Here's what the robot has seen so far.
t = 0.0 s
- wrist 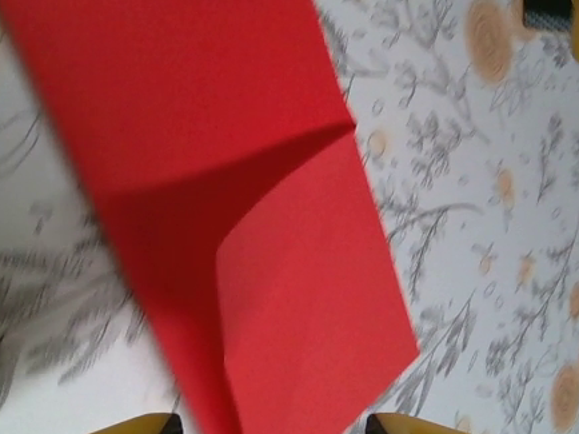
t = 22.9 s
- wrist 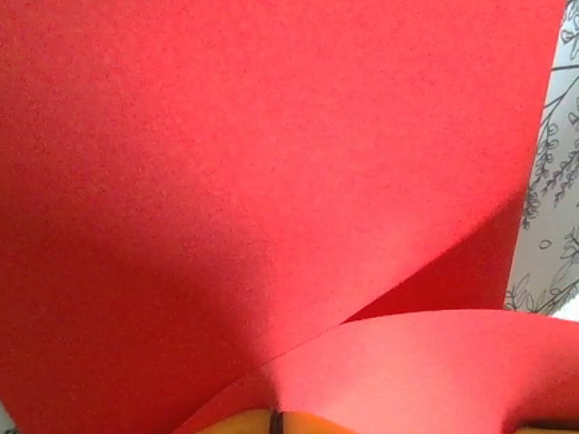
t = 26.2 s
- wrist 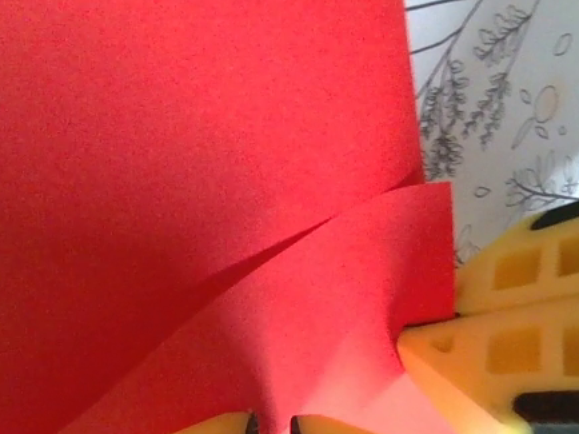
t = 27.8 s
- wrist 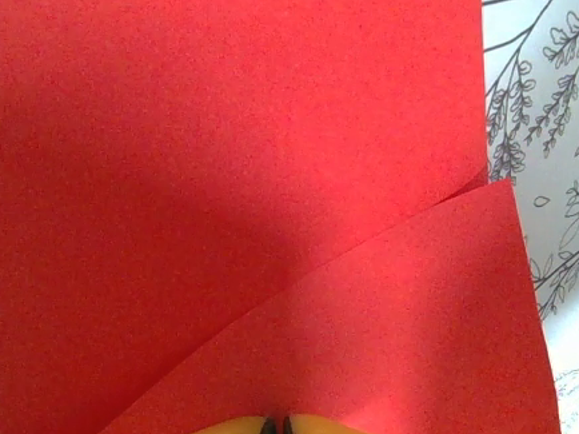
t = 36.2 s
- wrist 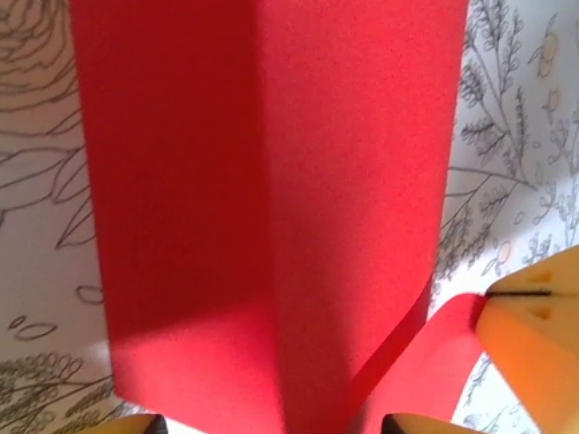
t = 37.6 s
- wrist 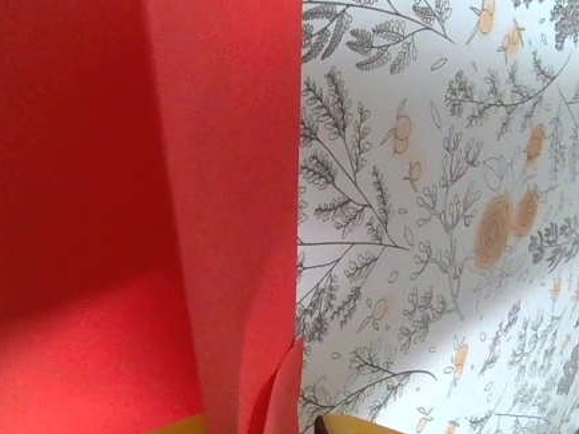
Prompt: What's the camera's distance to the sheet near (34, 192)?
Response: About 0.097m.

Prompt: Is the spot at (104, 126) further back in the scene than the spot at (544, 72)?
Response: No.

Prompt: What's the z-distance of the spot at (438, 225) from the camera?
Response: About 0.225m.

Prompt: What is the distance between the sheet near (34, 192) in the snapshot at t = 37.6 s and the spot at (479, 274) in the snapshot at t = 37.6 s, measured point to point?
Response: About 0.226m.

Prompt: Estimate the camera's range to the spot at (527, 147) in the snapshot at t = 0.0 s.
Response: About 0.271m.

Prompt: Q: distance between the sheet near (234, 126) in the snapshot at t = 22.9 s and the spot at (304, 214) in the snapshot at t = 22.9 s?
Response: About 0.019m.

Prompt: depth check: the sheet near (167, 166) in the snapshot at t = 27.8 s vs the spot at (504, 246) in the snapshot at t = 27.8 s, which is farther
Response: The spot at (504, 246) in the snapshot at t = 27.8 s.

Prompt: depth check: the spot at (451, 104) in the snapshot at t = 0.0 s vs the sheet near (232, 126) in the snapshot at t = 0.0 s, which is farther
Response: The spot at (451, 104) in the snapshot at t = 0.0 s.

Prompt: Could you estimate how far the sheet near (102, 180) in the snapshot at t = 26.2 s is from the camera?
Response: About 0.072m.

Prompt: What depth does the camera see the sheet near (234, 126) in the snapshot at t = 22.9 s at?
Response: About 0.067m.

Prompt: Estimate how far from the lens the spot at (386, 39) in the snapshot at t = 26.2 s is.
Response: About 0.095m.

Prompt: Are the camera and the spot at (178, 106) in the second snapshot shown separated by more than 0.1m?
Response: No.

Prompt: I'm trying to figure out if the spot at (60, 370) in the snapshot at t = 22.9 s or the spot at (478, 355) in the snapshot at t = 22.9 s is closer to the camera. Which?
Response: The spot at (60, 370) in the snapshot at t = 22.9 s.

